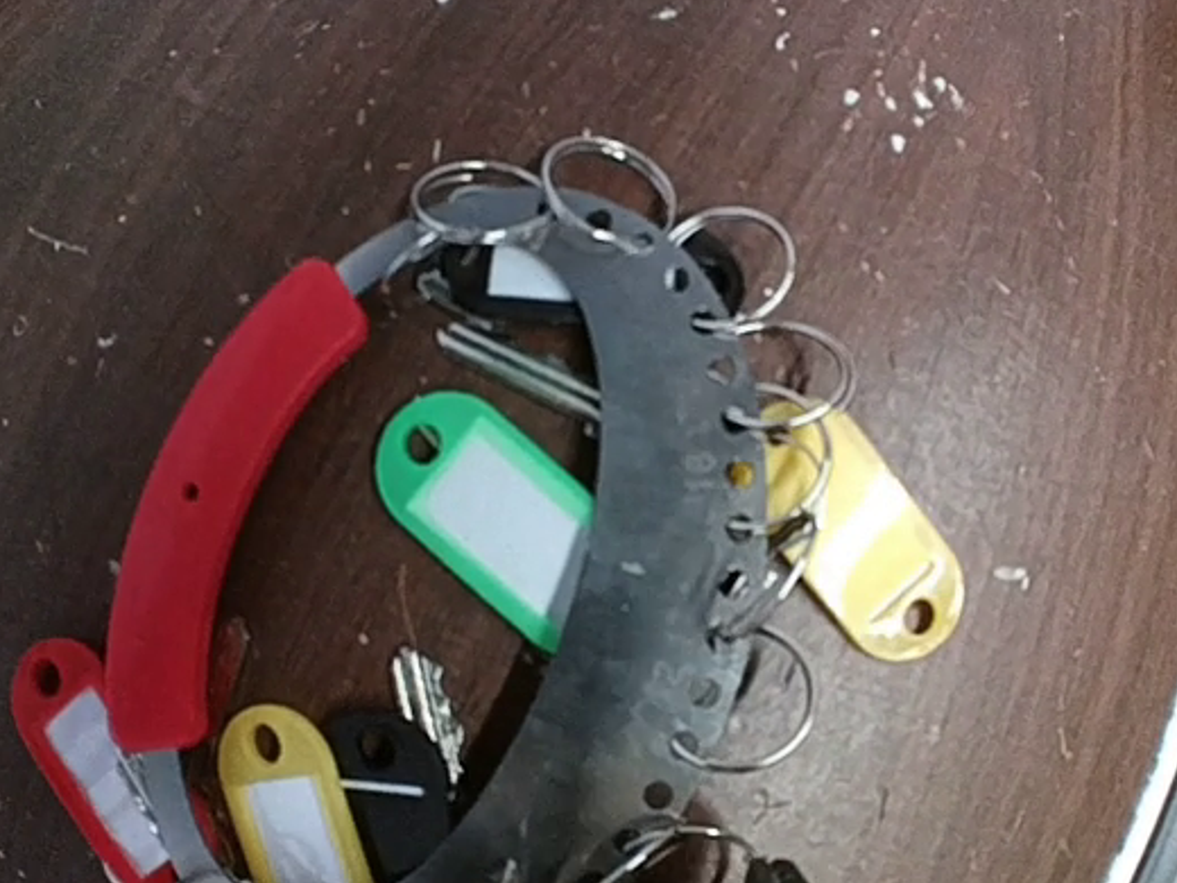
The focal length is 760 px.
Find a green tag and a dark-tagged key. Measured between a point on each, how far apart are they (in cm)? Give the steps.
Green tag: at (471, 490), depth ≈ 11.0 cm
Dark-tagged key: at (401, 818), depth ≈ 10.4 cm
Difference across the image ≈ 5.1 cm
Depth difference = 11.0 - 10.4 = 0.6 cm
Total distance = sqrt(difference across the image^2 + depth difference^2) = sqrt(5.1^2 + 0.6^2) = 5.1 cm
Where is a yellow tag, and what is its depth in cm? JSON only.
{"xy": [302, 847], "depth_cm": 10.1}
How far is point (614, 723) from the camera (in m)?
0.104
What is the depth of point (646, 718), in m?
0.104
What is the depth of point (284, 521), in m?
0.111
